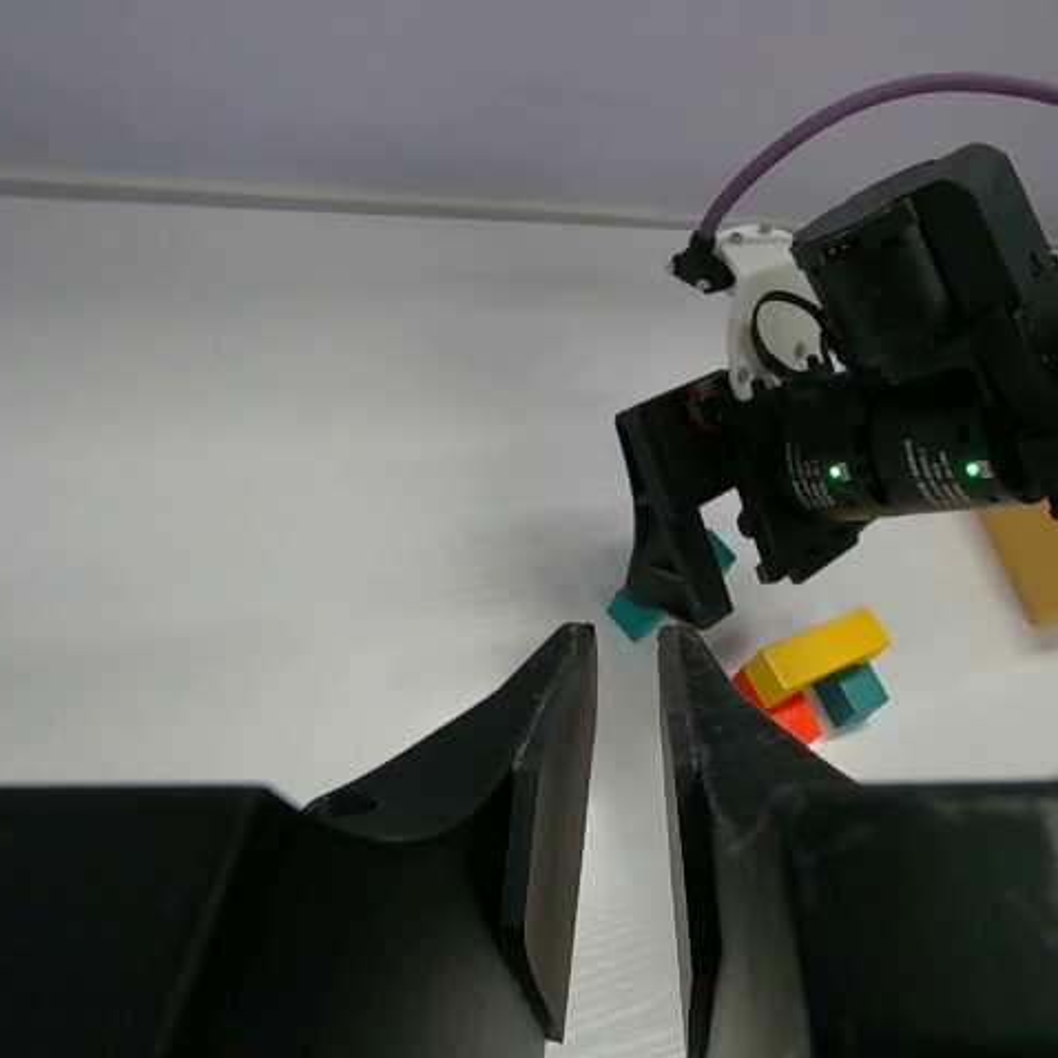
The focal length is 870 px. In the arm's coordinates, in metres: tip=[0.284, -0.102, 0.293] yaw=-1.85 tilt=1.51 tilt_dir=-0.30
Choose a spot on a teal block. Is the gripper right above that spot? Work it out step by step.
Teal block: at (851, 696)
Spot straight below the gripper: (464, 944)
Gap right in the image ≈ 0.188 m
Gap up in the image ≈ 0.128 m
Image right, in the arm's axes = (cos(yaw), sin(yaw)) = (cos(-1.85), sin(-1.85)) = (-0.276, -0.961)
Image up, in the arm's axes = (-sin(yaw), cos(yaw)) = (0.961, -0.276)
Move = gap right * image right + gap up * image up = 0.188 * (-0.276, -0.961) + 0.128 * (0.961, -0.276) = (0.071, -0.216) m
Goal = tip + move = (0.284, -0.102) + (0.071, -0.216) = (0.355, -0.318) m
Distance to move = sqrt(0.071^2 + (-0.216)^2) = 0.227 m
Lined up (within 0.02 m)? 0.227 >= 0.02, so no
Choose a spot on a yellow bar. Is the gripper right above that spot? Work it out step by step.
Yellow bar: at (851, 640)
Spot straight below the gripper: (464, 944)
Gap right in the image ≈ 0.178 m
Gap up in the image ≈ 0.146 m
Image right, in the arm's axes = (cos(yaw), sin(yaw)) = (cos(-1.85), sin(-1.85)) = (-0.276, -0.961)
Image up, in the arm's axes = (-sin(yaw), cos(yaw)) = (0.961, -0.276)
Move = gap right * image right + gap up * image up = 0.178 * (-0.276, -0.961) + 0.146 * (0.961, -0.276) = (0.091, -0.211) m
Goal = tip + move = (0.284, -0.102) + (0.091, -0.211) = (0.375, -0.313) m
Distance to move = sqrt(0.091^2 + (-0.211)^2) = 0.230 m
Lined up (within 0.02 m)? 0.230 >= 0.02, so no
